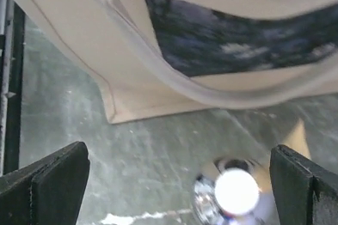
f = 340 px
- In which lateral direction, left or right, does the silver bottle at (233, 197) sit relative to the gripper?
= right
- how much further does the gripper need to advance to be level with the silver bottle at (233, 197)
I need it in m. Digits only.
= 0.018
